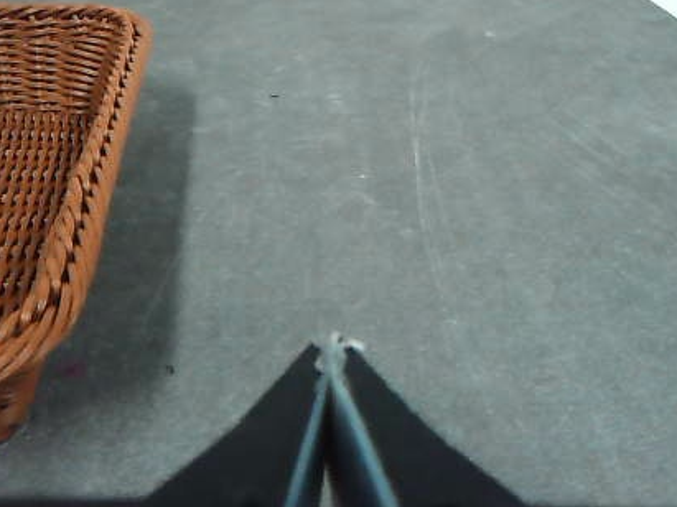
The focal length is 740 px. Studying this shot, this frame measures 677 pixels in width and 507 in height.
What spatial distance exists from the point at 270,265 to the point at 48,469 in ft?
0.429

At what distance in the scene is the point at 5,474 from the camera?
0.245m

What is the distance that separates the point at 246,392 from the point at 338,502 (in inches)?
6.71

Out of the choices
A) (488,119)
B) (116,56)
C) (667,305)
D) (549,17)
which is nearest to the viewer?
(667,305)

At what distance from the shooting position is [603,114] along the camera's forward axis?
497mm

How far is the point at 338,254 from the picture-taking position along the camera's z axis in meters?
0.353

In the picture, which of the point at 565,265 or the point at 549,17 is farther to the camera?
the point at 549,17

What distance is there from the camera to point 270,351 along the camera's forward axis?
0.298 metres

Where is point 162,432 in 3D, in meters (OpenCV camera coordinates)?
(-0.061, 0.062, 0.263)

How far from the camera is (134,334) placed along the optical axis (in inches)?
11.79

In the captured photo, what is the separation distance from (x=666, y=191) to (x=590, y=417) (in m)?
0.189

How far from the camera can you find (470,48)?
57.9 cm

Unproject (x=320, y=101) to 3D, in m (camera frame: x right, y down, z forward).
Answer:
(-0.012, -0.101, 0.485)

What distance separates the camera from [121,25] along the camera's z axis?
40.0 centimetres

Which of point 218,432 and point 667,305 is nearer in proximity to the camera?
point 218,432

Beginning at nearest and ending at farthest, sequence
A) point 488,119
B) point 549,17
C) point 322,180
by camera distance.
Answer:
1. point 322,180
2. point 488,119
3. point 549,17

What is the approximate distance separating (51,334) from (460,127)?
1.033ft

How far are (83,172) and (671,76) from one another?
0.458m

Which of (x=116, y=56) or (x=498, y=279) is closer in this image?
(x=498, y=279)

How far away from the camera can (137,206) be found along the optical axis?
37.1cm

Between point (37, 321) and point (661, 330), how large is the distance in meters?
0.251

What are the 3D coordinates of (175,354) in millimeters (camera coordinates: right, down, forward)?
(-64, 39, 292)

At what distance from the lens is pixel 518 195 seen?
1.333 feet
